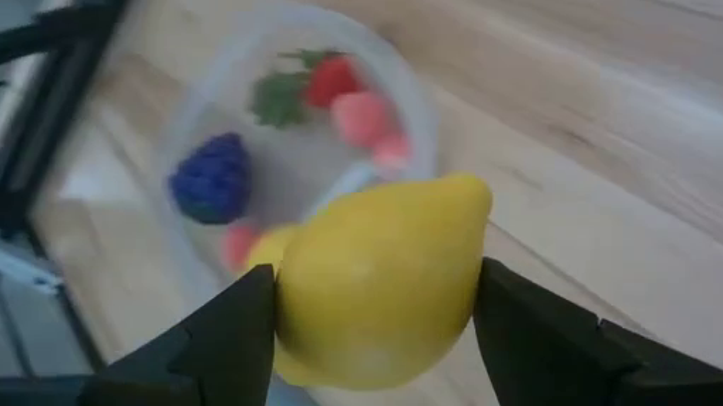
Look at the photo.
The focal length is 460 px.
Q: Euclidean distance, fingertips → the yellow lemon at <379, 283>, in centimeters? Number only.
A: 2.2
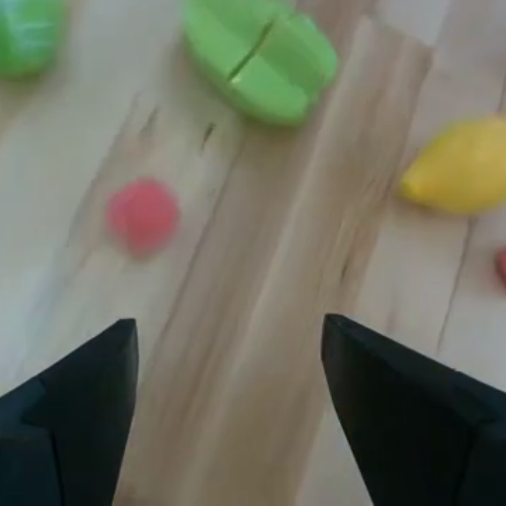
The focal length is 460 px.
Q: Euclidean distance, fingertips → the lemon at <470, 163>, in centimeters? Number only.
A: 14.8
